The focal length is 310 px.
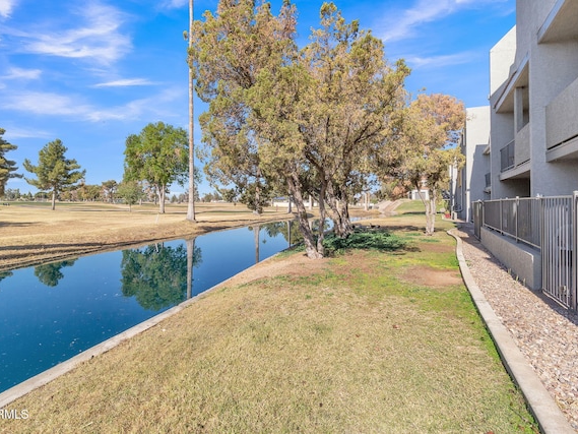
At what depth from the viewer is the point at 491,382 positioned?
147 inches

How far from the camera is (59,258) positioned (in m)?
15.5

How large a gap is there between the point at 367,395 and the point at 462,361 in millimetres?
1584

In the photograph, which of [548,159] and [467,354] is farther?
[548,159]

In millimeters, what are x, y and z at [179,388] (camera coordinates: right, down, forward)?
(-1345, 2095, 3788)

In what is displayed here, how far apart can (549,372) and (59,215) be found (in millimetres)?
44961

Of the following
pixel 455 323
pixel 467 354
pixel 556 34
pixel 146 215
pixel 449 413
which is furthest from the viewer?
pixel 146 215

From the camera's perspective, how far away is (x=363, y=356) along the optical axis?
442cm

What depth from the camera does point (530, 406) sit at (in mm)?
3187

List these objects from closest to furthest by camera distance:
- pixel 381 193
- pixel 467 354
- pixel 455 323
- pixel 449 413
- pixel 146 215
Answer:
pixel 449 413, pixel 467 354, pixel 455 323, pixel 381 193, pixel 146 215

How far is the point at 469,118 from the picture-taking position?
2696 centimetres

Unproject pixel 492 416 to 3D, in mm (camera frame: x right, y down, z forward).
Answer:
(2010, 1972, 3164)

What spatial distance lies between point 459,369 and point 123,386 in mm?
4257

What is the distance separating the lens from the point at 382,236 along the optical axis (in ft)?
62.4

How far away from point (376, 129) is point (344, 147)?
4.17ft

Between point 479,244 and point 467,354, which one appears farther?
point 479,244

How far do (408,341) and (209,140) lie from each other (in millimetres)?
9331

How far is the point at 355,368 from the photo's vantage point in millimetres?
4110

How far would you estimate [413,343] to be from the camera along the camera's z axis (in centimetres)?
479

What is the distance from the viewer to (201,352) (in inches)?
187

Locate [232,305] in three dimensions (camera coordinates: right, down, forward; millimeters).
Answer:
(-1295, 1993, 7045)

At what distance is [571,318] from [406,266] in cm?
499

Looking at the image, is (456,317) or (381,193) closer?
(456,317)
